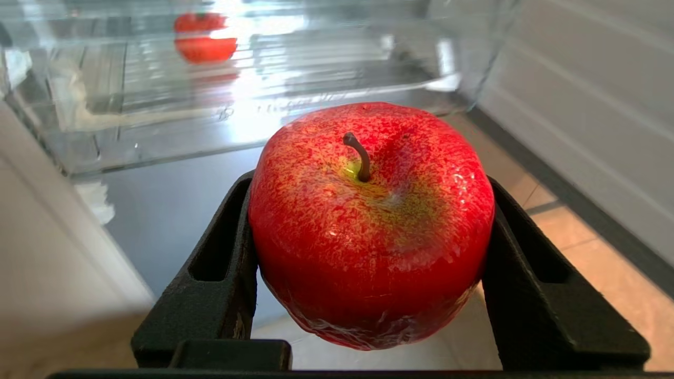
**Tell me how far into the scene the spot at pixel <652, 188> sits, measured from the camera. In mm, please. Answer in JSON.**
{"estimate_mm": 299}

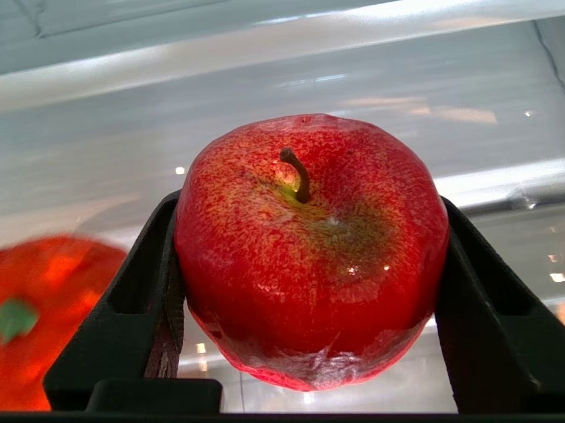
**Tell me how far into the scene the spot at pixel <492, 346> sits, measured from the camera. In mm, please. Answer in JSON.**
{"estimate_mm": 76}

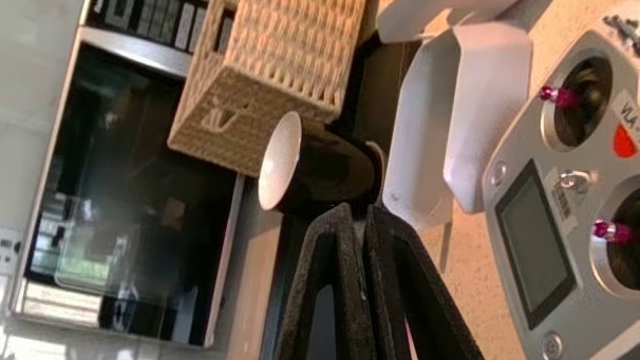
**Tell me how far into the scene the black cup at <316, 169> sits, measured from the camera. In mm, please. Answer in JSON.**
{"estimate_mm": 599}

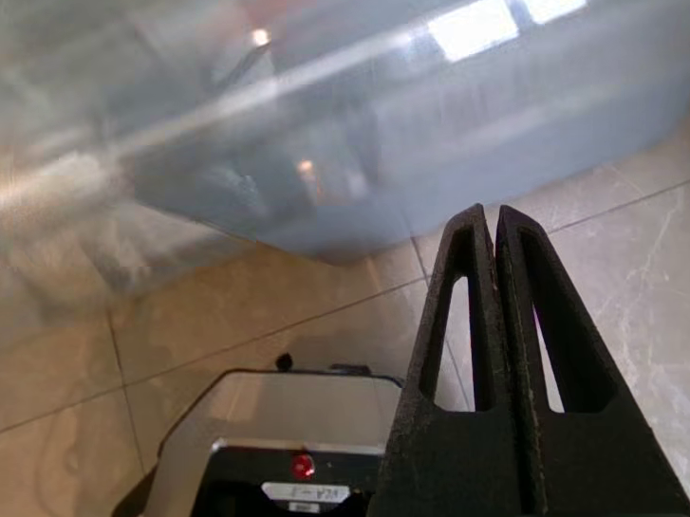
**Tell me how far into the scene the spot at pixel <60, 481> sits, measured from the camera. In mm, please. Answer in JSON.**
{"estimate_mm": 1292}

